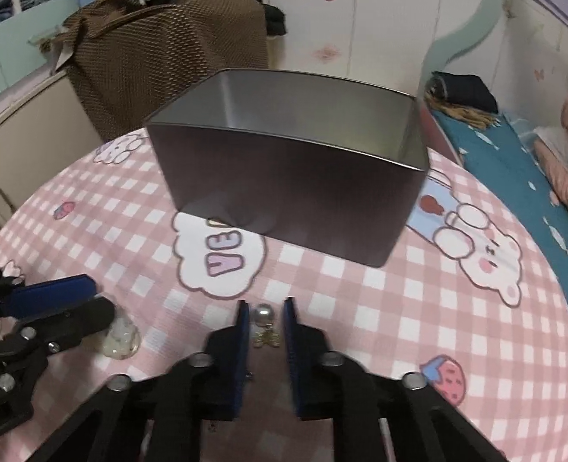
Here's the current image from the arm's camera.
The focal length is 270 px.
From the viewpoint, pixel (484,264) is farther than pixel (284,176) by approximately 2.7 centimetres.
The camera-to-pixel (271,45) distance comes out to 110.9 centimetres.
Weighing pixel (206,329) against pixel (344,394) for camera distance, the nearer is pixel (344,394).
